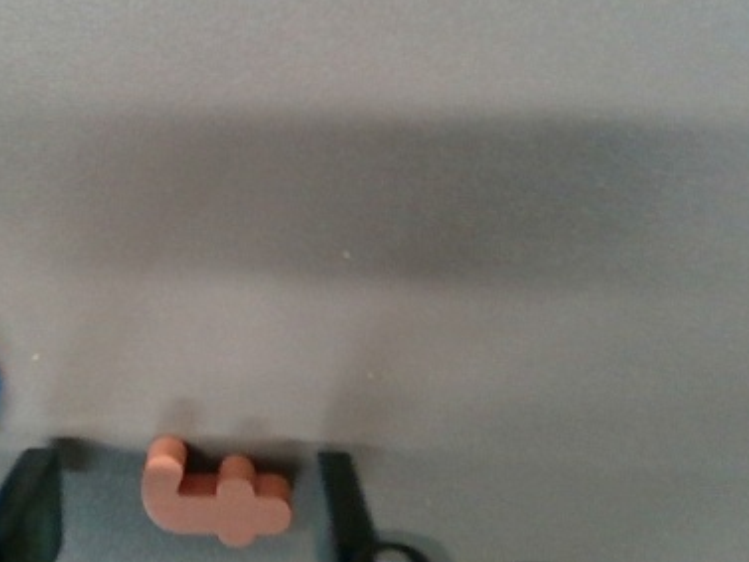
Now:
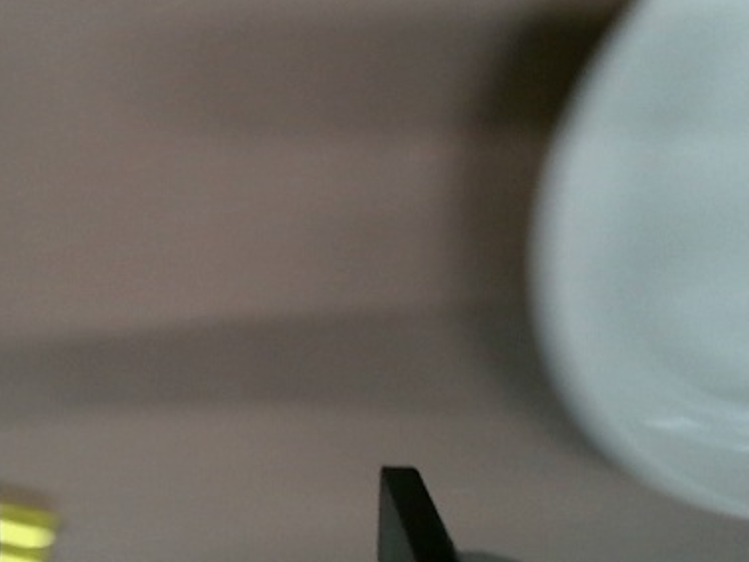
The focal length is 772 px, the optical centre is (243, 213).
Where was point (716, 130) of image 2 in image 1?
out of view
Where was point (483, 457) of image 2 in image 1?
out of view
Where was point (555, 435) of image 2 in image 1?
out of view
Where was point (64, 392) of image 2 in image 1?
[561, 442]
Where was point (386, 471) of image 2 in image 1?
on the gripper
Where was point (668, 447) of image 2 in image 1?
out of view
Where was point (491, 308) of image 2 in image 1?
out of view
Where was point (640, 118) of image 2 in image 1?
out of view
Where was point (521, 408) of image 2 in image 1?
out of view
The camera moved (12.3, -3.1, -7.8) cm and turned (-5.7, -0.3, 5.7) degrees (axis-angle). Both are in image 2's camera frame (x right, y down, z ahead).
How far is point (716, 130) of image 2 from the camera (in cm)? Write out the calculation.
Match in image 1: out of view, so can't triangulate
Depth by eye ≈ 20.1 cm
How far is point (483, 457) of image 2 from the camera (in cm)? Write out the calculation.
Match in image 1: out of view, so can't triangulate
Depth by eye ≈ 24.4 cm
